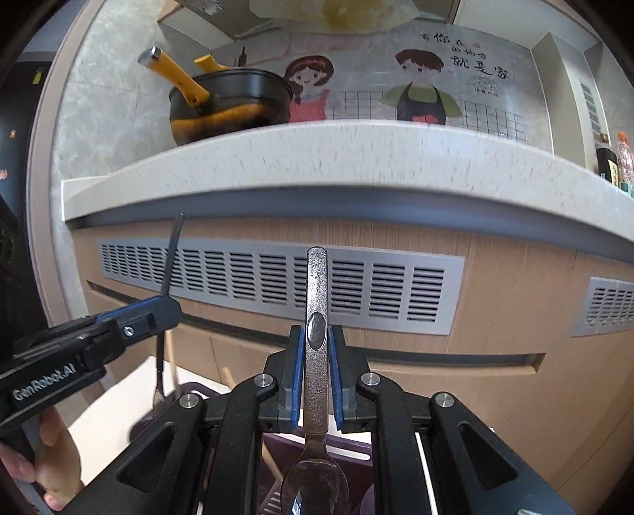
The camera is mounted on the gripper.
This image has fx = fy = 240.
Which has more distance from the camera: the pale speckled desk at pixel (357,158) or the spot at pixel (440,369)?
the spot at pixel (440,369)

Which has more distance from the camera: the spot at pixel (518,265) or the black pot at pixel (234,107)?
the black pot at pixel (234,107)

Which has more distance from the camera: the spot at pixel (266,249) or the spot at pixel (228,74)?
the spot at pixel (228,74)

